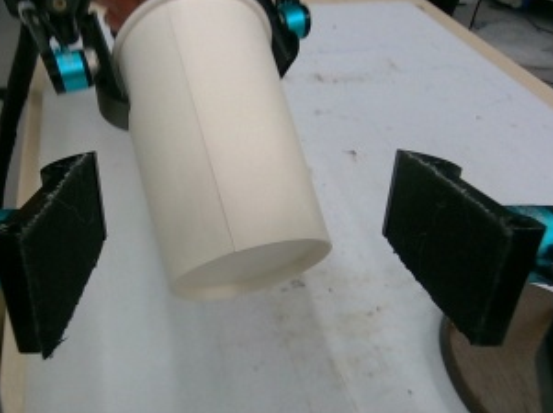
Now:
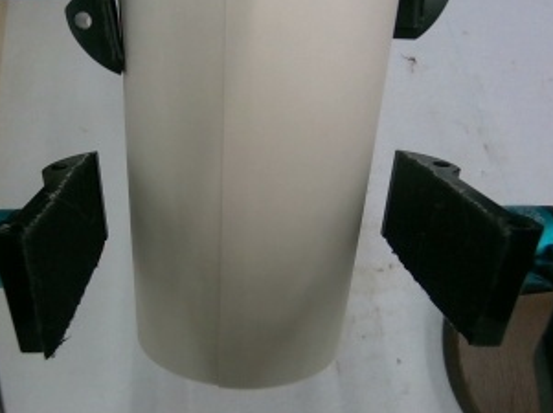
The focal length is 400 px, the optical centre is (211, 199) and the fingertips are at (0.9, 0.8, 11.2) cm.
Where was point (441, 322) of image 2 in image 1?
[438, 329]
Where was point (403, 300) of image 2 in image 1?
[398, 335]
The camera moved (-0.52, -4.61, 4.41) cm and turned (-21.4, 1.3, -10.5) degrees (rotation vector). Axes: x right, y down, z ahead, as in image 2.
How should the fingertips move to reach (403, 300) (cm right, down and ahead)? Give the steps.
Match in image 1: (398, 335)
Lens distortion: small
With the camera's turn undone = (398, 335) rotated by (21.4, -1.3, 10.5) degrees = (363, 209)
Parallax in y = 209 - 300 = -91 px
Pixels from centre = 209 - 199 = 10 px
Depth = (focal length * move down - pixels from centre * move ahead) / parallax = (400 * (-4.61) - 10 * 4.41) / (-91) = (-1844 - 44.1) / (-91) = -1888.1 / (-91) = 20.7 cm
Right of the camera = (x - centre x) * depth / focal length = (403 - 211) * 20.7 / 400 = 9.9 cm
Down from the camera = (y - centre y) * depth / focal length = (300 - 199) * 20.7 / 400 = 5.2 cm
From the fingertips = (right, down, depth) - fingertips = (9.9, 5.2, 20.7) - (0.9, 0.8, 11.2) = (9.0, 4.4, 9.5) cm
Is that point where the fingertips would close? no
